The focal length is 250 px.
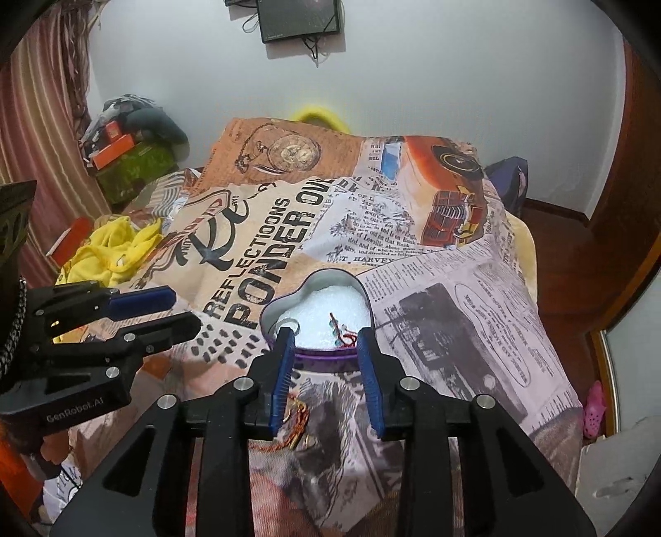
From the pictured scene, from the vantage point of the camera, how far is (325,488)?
133 millimetres

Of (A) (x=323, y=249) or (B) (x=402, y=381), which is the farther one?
(A) (x=323, y=249)

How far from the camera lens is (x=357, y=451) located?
0.152 m

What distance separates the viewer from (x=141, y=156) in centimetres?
116.5

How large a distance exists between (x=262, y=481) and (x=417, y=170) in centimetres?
63.0

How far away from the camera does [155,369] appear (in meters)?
0.188

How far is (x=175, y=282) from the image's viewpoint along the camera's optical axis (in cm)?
27.9

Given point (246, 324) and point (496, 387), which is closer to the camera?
point (496, 387)

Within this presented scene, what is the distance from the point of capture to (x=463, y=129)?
3.532ft

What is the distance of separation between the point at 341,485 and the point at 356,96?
1.445 metres

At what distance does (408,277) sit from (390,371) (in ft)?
0.648

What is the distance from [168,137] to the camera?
50.03 inches

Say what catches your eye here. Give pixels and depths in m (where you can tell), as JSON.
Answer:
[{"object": "gold-and-red chain", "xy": [296, 424]}, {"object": "yellow garment", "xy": [110, 250], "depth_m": 0.483}]

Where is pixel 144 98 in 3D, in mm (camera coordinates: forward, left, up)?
(1112, 1212, 1198)

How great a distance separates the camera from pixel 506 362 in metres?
0.176

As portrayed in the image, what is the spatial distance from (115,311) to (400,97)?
4.647 ft

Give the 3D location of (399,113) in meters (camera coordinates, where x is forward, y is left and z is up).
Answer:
(1.113, -0.412, 0.843)

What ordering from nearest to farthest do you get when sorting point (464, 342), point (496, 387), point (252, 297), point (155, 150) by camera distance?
point (496, 387), point (464, 342), point (252, 297), point (155, 150)
